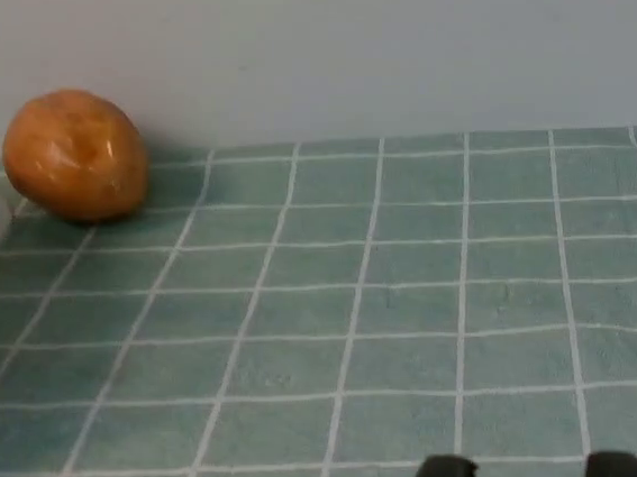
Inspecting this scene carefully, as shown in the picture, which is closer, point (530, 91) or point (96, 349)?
point (96, 349)

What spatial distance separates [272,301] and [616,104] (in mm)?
222

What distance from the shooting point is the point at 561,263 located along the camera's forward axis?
1.423 feet

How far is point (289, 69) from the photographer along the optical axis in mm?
543

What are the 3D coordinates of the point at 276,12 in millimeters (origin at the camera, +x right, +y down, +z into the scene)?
(-20, -114, 526)

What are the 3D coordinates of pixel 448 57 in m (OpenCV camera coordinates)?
(0.067, -0.094, 0.527)

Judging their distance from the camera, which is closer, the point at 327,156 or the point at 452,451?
the point at 452,451

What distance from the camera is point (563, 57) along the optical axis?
1.697 ft

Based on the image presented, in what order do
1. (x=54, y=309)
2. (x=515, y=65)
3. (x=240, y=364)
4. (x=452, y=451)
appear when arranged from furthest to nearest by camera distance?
1. (x=515, y=65)
2. (x=54, y=309)
3. (x=240, y=364)
4. (x=452, y=451)

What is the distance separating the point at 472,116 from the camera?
1.791 ft

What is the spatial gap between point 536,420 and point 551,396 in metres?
0.014

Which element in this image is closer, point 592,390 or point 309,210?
point 592,390

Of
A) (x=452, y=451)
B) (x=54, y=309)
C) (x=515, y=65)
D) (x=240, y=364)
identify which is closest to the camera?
(x=452, y=451)

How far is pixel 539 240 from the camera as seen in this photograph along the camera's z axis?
1.478 feet

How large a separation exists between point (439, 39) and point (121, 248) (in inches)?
7.40

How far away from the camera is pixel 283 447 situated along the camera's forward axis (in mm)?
356

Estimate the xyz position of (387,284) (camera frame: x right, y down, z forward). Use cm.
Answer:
(2.9, 2.0, 43.6)

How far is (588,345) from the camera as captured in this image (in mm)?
382

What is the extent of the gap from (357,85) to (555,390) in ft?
0.775

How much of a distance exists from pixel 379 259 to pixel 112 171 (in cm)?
13.3

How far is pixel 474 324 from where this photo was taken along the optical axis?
0.404 metres

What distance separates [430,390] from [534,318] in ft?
0.194

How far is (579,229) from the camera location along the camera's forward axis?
455mm
